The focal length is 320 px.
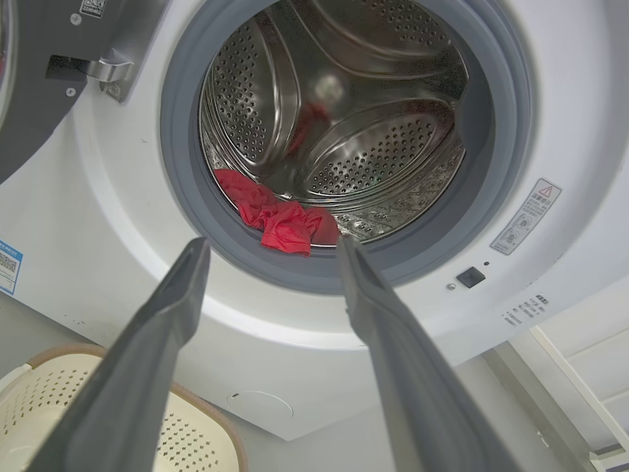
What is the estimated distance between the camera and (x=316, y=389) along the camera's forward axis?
1.633 feet

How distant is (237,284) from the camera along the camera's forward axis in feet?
1.357

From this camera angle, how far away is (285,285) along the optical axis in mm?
403

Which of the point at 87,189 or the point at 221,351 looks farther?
the point at 221,351

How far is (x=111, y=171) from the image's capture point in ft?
1.080

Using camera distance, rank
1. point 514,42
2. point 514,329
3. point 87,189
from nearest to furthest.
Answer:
point 514,42 < point 87,189 < point 514,329

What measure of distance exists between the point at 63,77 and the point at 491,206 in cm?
38.7

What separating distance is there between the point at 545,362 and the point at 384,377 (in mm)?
2070

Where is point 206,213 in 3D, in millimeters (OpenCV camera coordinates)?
(-123, -25, 357)

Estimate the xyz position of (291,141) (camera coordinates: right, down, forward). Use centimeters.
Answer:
(-5.1, -20.5, 69.8)

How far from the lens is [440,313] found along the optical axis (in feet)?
1.355

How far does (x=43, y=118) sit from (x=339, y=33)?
50.5cm

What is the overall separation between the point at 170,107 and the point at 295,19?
0.386 meters

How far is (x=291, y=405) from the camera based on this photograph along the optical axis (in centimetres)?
53.1

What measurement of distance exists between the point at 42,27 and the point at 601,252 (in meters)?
0.496

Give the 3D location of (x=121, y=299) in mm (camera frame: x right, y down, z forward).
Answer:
(-261, 86, 415)

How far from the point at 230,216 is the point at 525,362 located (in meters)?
1.810

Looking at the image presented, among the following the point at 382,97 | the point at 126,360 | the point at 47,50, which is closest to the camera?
the point at 126,360

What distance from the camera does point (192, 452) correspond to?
44.0cm

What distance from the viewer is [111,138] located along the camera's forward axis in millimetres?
310

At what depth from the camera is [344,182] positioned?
768mm

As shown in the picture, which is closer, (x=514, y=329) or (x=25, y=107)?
(x=25, y=107)
